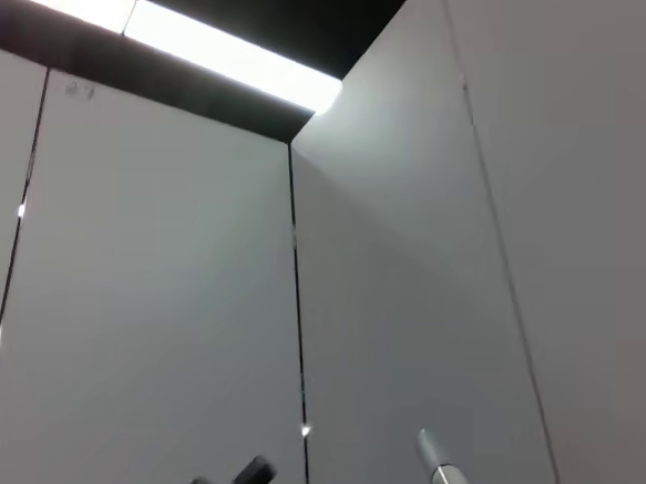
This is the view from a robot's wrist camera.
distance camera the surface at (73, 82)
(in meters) 0.981 meters
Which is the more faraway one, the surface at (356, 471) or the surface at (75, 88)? The surface at (75, 88)
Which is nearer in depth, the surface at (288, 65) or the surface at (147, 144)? The surface at (147, 144)
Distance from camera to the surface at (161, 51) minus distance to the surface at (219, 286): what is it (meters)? 1.473 meters
